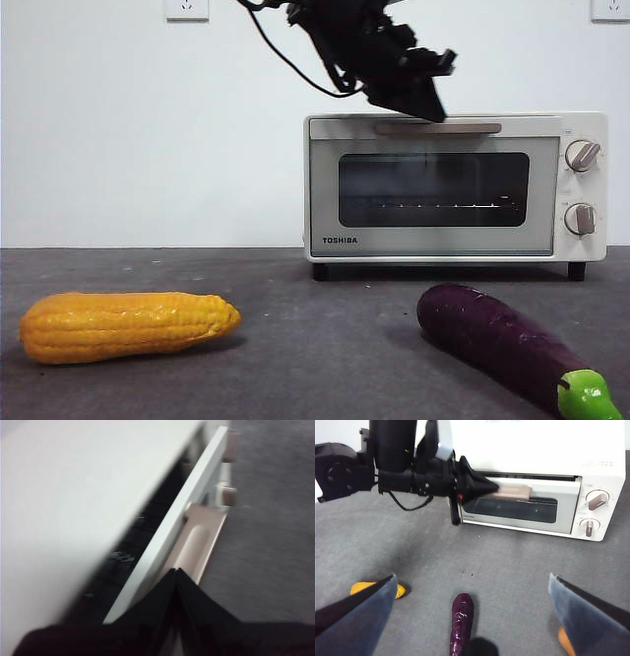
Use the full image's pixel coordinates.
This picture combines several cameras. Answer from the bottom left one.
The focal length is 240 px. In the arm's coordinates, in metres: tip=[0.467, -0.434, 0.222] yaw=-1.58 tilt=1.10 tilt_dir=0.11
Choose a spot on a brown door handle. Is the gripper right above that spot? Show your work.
Brown door handle: pixel (195, 544)
Spot straight below the gripper: (177, 585)
Gap right in the image ≈ 0.010 m
Gap up in the image ≈ 0.032 m
Image right, in the arm's axes = (cos(yaw), sin(yaw)) = (cos(-1.58), sin(-1.58)) = (-0.009, -1.000)
Image up, in the arm's axes = (-sin(yaw), cos(yaw)) = (1.000, -0.009)
Move = gap right · image right + gap up · image up = 0.010 · (-0.009, -1.000) + 0.032 · (1.000, -0.009) = (0.032, -0.010) m
New position = tip + move = (0.467, -0.434) + (0.032, -0.010) = (0.499, -0.444) m
Length of the move = √(0.032² + (-0.010)²) = 0.034 m
Lined up (within 0.02 m)? 0.034 ≥ 0.02, so no
